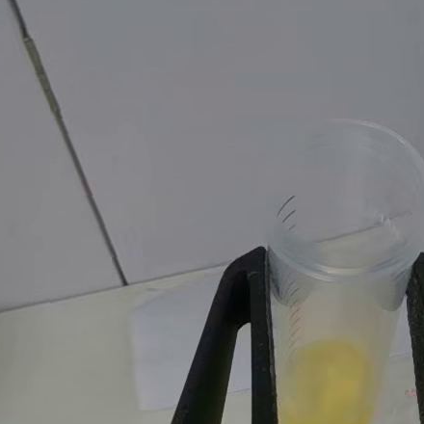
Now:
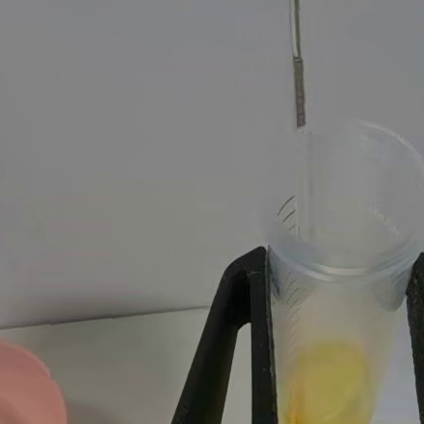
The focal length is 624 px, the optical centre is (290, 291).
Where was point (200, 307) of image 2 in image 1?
[19, 308]
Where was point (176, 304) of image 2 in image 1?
out of view
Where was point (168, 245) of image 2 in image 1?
out of view
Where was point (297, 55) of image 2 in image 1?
[23, 34]
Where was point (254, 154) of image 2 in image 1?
[15, 142]
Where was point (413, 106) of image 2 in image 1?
[164, 78]
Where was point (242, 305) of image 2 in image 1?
on the gripper
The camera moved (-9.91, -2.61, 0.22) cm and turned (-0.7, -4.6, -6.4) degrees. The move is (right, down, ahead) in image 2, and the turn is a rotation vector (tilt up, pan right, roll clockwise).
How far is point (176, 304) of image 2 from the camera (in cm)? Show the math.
In image 1: out of view, so can't triangulate
Estimated depth ≈ 47.1 cm
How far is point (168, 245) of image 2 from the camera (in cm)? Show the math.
In image 1: out of view, so can't triangulate
Estimated depth ≈ 42.0 cm
